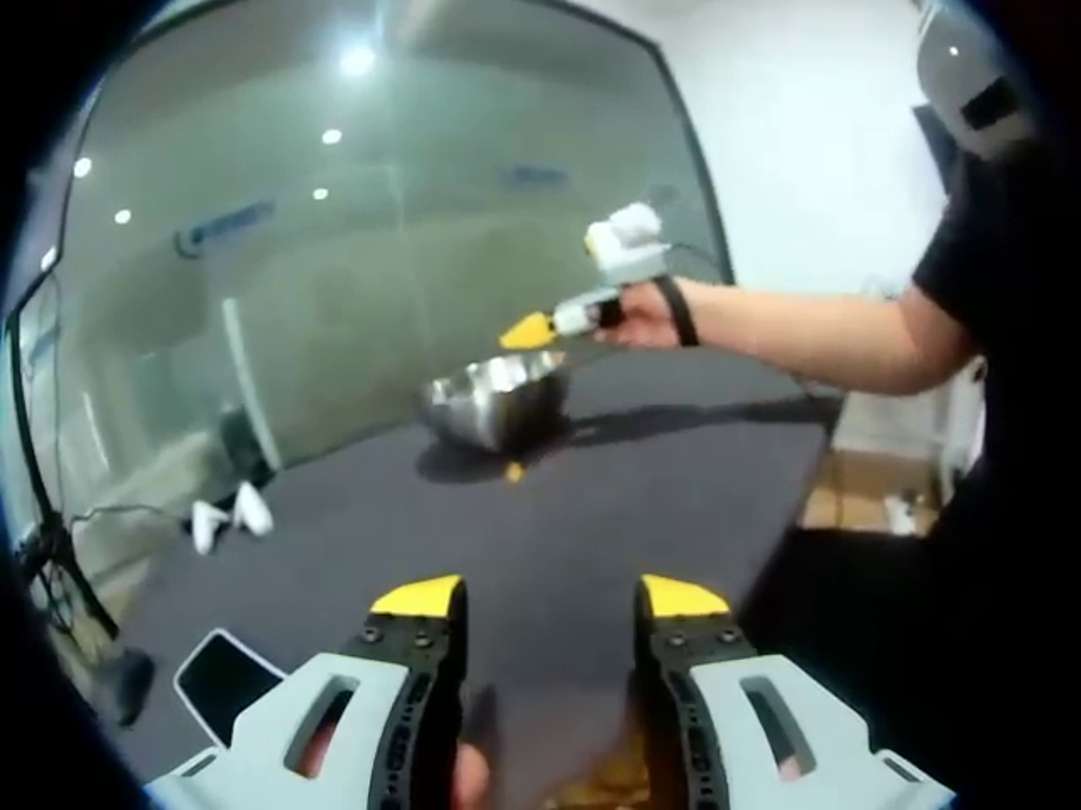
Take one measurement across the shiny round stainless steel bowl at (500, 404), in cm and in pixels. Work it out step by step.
Actual span ≈ 16.4 cm
Edge pixels: (421, 417), (566, 393)
Span in pixels = √((566 - 421)² + (417 - 393)²) = 147 px
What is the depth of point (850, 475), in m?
1.130
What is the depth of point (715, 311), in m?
0.315
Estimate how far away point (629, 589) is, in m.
0.185
